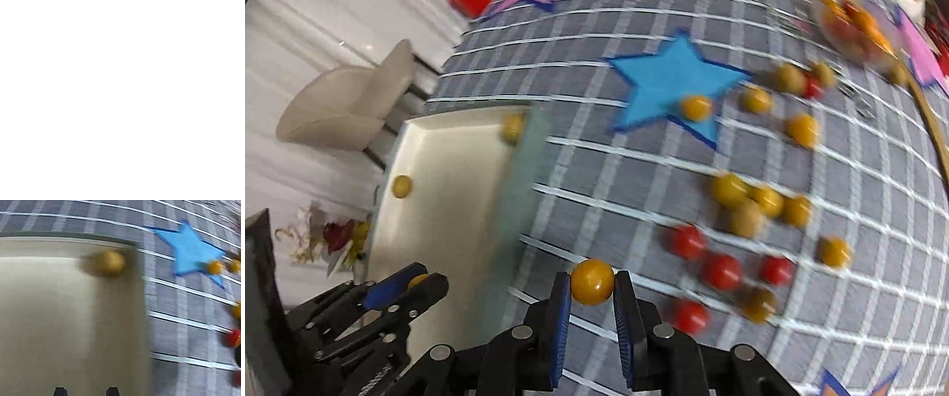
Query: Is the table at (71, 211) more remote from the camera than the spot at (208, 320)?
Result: yes
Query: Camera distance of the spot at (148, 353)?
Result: The camera is 15.3 centimetres from the spot at (148, 353).
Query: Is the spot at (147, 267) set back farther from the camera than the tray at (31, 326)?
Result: yes
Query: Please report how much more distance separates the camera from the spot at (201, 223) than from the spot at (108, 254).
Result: It's 12.1 centimetres deeper.
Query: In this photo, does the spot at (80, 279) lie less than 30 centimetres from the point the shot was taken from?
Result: yes
